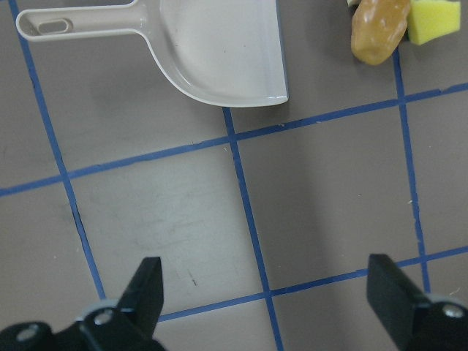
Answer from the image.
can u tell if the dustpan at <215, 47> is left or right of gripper left
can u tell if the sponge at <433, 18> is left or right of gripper right
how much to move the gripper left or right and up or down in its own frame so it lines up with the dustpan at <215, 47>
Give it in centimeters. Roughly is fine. 5 to the left / 14 up
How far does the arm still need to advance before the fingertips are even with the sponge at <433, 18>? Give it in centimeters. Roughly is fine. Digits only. 31
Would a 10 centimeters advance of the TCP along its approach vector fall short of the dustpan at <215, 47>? yep
